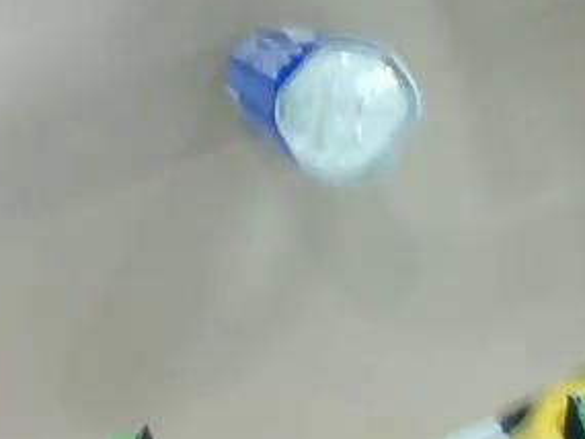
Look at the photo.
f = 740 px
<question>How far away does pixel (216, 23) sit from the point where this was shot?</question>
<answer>0.365 m or so.</answer>
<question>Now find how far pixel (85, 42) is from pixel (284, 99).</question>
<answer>0.146 m or so.</answer>
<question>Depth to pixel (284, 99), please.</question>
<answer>Roughly 0.258 m.</answer>
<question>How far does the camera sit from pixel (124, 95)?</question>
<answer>I'd say 0.365 m.</answer>
